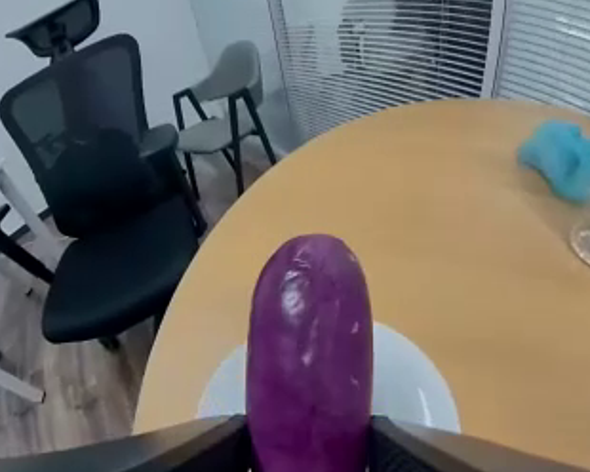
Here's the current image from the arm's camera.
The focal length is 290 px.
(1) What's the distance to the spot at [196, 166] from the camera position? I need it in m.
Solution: 2.245 meters.
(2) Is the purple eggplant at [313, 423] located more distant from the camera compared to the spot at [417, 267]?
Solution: Nope.
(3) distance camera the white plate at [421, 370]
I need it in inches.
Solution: 5.9 inches.
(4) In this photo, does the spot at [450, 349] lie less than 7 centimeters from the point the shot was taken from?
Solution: Nope.
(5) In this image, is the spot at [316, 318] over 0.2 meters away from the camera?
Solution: Nope.
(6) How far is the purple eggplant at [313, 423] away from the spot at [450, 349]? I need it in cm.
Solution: 13.5 centimeters.
